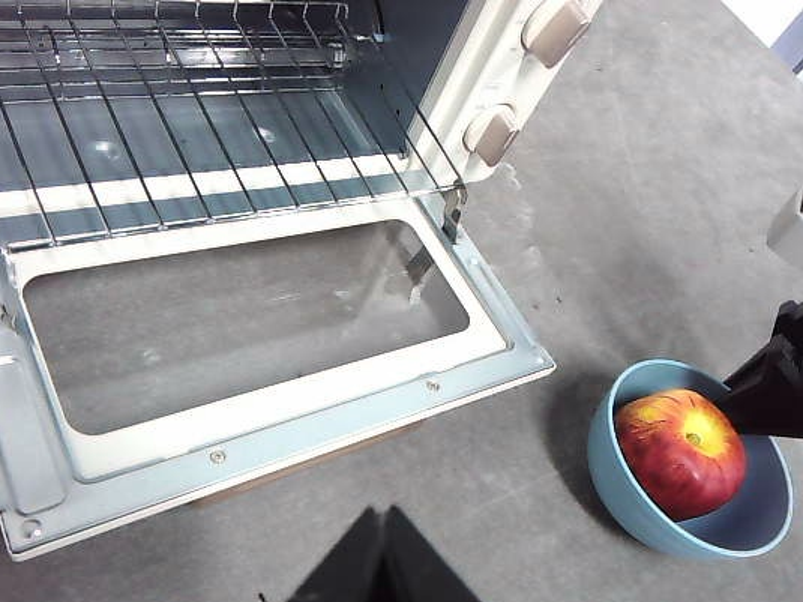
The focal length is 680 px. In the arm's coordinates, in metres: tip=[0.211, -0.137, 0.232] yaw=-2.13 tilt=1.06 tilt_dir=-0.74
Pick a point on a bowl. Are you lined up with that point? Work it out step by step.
Bowl: pixel (607, 451)
Going straight down, the gripper lands: below the image
Gap right in the image ≈ 0.185 m
Gap up in the image ≈ 0.148 m
Image right, in the arm's axes = (cos(yaw), sin(yaw)) = (cos(-2.13), sin(-2.13)) = (-0.531, -0.848)
Image up, in the arm's axes = (-sin(yaw), cos(yaw)) = (0.848, -0.531)
Move = gap right × image right + gap up × image up = 0.185 × (-0.531, -0.848) + 0.148 × (0.848, -0.531) = (0.027, -0.235) m
Target = tip + move = (0.211, -0.137) + (0.027, -0.235) = (0.238, -0.372) m
Length of the move = √(0.027² + (-0.235)²) = 0.237 m
Lined up (within 0.02 m)? 0.237 ≥ 0.02, so no
